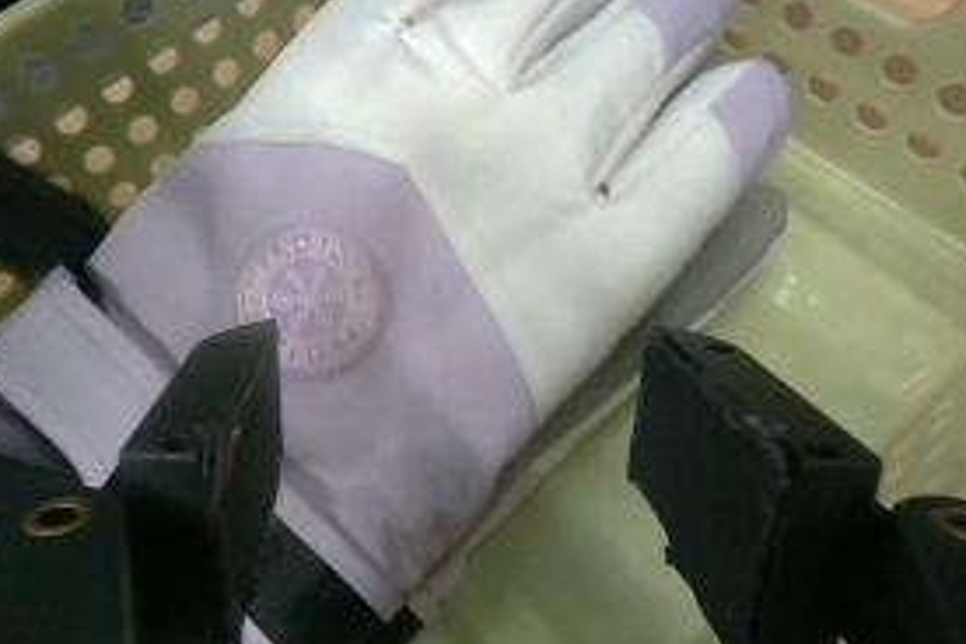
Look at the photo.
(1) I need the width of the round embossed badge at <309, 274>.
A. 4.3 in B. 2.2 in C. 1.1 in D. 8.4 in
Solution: C. 1.1 in
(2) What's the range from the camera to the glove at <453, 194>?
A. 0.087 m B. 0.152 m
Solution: B. 0.152 m
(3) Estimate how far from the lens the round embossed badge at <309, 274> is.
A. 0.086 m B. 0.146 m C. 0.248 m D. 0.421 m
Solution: B. 0.146 m
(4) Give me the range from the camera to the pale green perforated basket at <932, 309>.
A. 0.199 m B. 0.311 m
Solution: A. 0.199 m
